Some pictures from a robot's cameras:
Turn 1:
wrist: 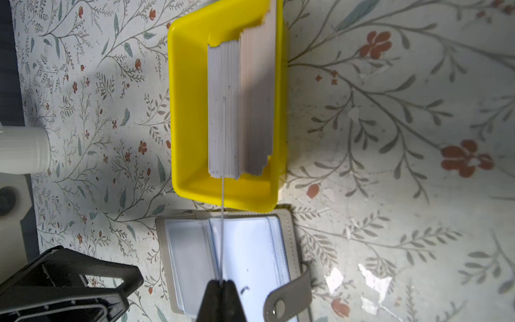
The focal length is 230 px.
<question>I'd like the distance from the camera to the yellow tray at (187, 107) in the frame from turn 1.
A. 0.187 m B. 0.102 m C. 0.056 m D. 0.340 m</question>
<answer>A. 0.187 m</answer>
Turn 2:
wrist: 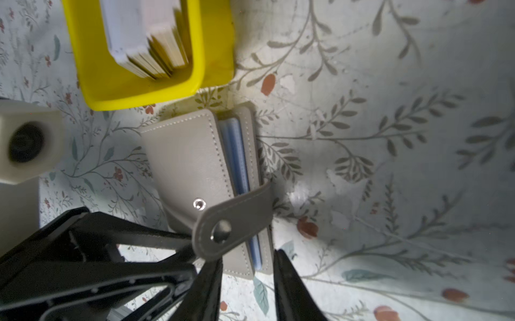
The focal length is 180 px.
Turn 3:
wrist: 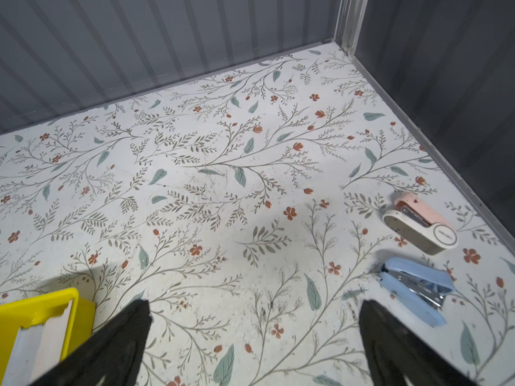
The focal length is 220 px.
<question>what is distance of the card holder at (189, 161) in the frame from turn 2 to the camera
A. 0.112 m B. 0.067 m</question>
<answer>A. 0.112 m</answer>
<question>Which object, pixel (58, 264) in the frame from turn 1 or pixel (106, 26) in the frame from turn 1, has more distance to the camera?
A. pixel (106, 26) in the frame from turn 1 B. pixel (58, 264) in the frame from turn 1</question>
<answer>A. pixel (106, 26) in the frame from turn 1</answer>
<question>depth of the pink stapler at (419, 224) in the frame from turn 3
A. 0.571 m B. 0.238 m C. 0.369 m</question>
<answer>B. 0.238 m</answer>
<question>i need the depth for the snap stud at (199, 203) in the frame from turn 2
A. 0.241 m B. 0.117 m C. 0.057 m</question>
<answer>B. 0.117 m</answer>
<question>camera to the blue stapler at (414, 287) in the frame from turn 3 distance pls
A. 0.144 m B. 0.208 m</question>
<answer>B. 0.208 m</answer>
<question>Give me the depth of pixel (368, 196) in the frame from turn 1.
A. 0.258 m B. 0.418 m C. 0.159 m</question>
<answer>C. 0.159 m</answer>
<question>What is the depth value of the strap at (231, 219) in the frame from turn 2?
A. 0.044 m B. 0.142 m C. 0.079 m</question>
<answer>C. 0.079 m</answer>
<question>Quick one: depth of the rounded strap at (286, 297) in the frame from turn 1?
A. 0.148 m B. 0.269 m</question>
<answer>A. 0.148 m</answer>
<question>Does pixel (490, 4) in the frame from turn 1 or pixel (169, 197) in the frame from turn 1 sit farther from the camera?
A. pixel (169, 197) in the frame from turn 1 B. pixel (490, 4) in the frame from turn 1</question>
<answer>A. pixel (169, 197) in the frame from turn 1</answer>
